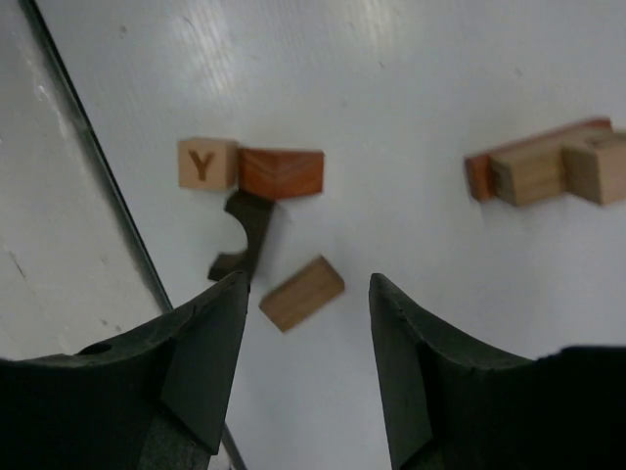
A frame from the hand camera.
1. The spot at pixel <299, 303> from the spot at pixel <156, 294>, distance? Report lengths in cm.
11.3cm
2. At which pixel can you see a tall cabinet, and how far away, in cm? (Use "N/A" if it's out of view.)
N/A
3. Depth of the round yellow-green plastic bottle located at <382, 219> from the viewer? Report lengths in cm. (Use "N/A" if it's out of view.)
N/A
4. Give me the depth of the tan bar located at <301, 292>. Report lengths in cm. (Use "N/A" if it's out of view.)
27.9cm
